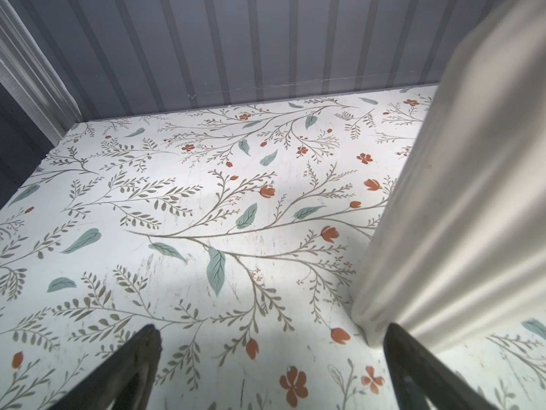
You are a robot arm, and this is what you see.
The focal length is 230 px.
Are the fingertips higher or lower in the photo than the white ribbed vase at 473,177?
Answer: lower
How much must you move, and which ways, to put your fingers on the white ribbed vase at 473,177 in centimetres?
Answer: right: 4.9, up: 6.9, back: 1.1
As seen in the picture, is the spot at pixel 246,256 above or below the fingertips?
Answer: above
